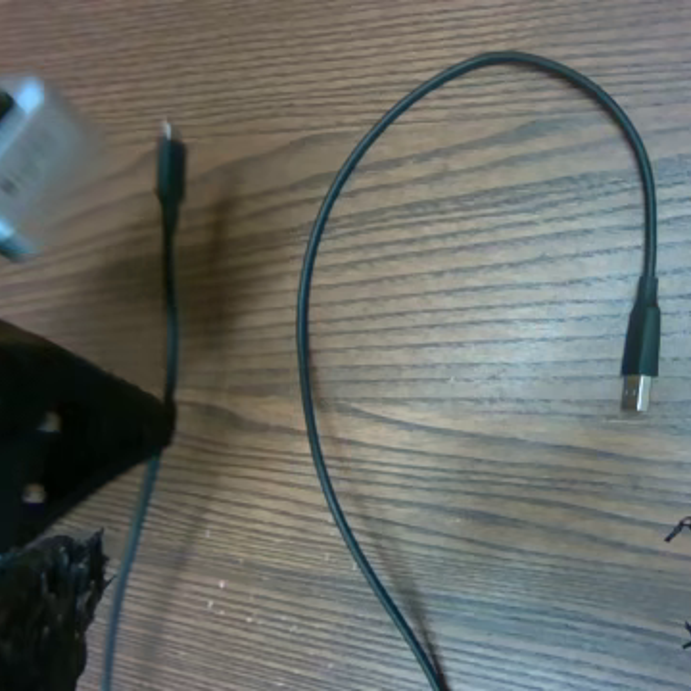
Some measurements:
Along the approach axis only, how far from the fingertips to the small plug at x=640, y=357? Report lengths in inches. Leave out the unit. 5.1
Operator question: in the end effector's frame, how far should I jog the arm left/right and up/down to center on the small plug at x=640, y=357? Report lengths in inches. right by 3.3, then down by 1.1
